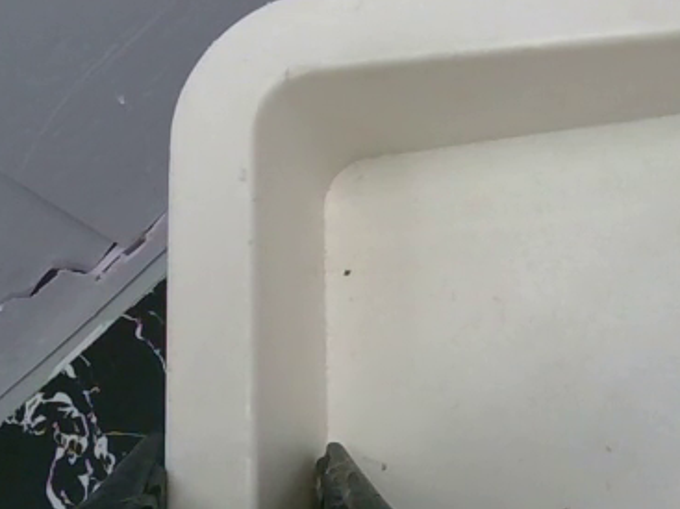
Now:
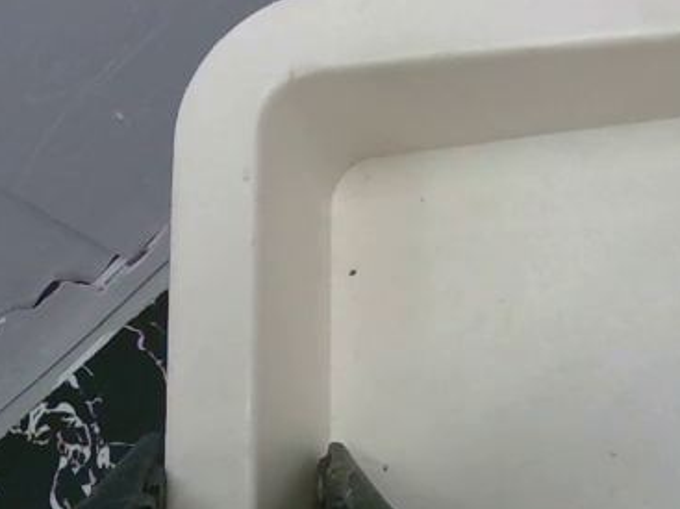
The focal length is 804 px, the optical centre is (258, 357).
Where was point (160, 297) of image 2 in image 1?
[158, 286]
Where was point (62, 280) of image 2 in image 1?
[59, 268]
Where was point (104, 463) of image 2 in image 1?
[102, 453]
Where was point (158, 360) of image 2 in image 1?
[156, 349]
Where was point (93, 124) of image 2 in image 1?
[95, 109]
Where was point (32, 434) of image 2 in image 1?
[28, 424]
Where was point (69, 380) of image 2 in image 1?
[65, 369]
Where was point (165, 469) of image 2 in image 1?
on the gripper
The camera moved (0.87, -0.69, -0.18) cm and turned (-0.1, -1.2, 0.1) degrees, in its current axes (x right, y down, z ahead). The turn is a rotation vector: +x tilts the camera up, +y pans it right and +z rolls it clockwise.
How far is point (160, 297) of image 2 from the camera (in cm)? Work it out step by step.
In image 1: (158, 286)
Lens distortion: small
Without the rotation = (158, 286) rotated by (0.1, 1.2, -0.1) degrees = (175, 285)
Parallax in x = 175 - 160 = 15 px
Pixels from centre = 175 - 258 = -83 px
Depth = (focal length * move right - pixels from centre * move ahead) / parallax = (804 * 0.87 - (-83) * (-0.18)) / 15 = (699.48 - 14.94) / 15 = 684.54 / 15 = 45.6 cm
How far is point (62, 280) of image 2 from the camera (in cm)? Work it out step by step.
In image 1: (59, 268)
Lens distortion: small
Without the rotation = (59, 268) rotated by (0.1, 1.2, -0.1) degrees = (77, 267)
Parallax in x = 77 - 62 = 15 px
Pixels from centre = 77 - 258 = -181 px
Depth = (focal length * move right - pixels from centre * move ahead) / parallax = (804 * 0.87 - (-181) * (-0.18)) / 15 = (699.48 - 32.58) / 15 = 666.9 / 15 = 44.5 cm
